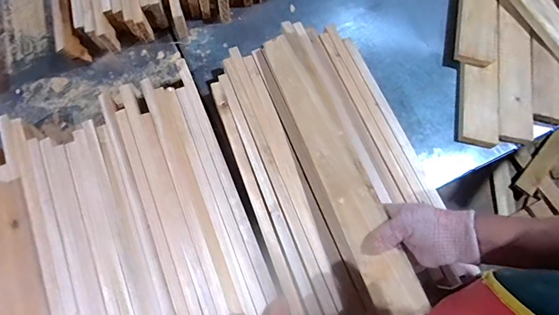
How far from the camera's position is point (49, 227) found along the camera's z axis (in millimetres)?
555

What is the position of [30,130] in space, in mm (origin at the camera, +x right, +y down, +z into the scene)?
(-471, -51, 644)

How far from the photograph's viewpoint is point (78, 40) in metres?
0.709

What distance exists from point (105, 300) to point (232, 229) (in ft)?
0.723

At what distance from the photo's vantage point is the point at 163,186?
0.589 m

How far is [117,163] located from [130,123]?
0.254 feet

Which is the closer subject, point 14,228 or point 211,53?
point 14,228

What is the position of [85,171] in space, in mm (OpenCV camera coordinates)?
(-335, 24, 591)

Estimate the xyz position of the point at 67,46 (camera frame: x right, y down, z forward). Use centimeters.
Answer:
(-42.0, -22.0, 67.7)

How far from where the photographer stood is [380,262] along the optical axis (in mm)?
501

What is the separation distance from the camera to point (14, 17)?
2.486 ft

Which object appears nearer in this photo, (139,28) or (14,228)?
(14,228)

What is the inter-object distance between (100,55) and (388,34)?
2.109ft

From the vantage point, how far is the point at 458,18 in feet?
2.632

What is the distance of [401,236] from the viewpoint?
1.581ft

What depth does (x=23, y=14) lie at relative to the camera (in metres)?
0.761

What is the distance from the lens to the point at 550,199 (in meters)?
1.508

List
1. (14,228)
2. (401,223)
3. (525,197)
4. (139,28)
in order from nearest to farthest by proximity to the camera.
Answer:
(401,223) → (14,228) → (139,28) → (525,197)

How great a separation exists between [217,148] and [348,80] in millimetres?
278

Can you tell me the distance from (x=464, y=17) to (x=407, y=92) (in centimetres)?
23.1

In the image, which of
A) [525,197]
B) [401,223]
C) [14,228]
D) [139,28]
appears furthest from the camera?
[525,197]

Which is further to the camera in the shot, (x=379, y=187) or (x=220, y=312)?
(x=379, y=187)

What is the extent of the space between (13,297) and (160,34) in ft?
1.831
